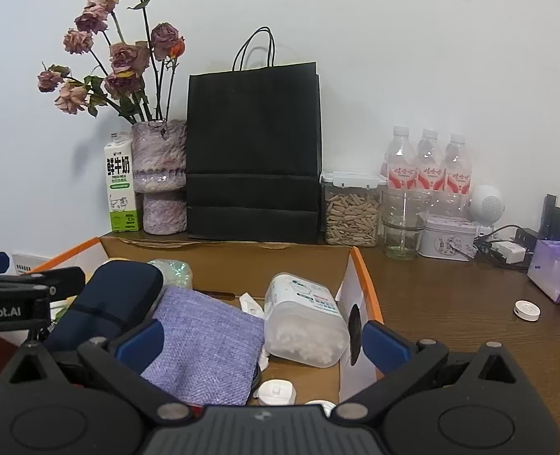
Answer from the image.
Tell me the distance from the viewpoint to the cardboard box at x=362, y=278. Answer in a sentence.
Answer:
I'd estimate 25.0 cm.
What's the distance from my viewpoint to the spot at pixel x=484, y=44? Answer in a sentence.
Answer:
The spot at pixel x=484, y=44 sits about 46.7 cm away.
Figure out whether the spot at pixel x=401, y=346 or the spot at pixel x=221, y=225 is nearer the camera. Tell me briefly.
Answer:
The spot at pixel x=401, y=346, it seems.
